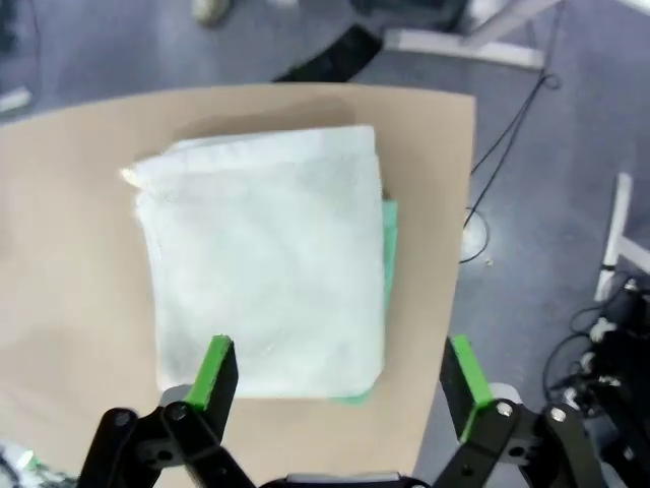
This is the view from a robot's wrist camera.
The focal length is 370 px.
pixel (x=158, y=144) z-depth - 272 millimeters.
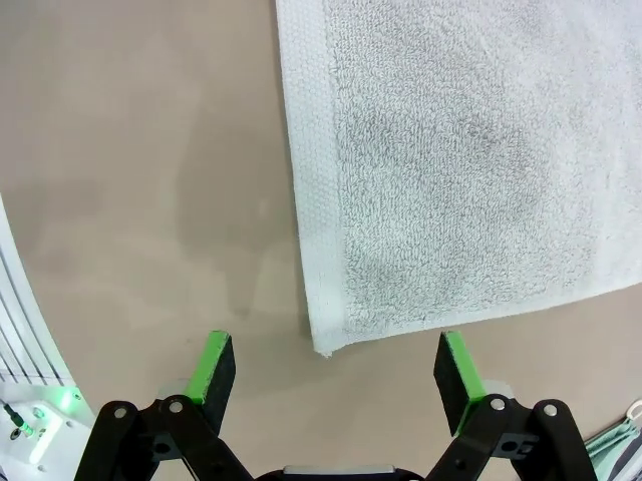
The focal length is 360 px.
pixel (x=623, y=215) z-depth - 165 millimeters.
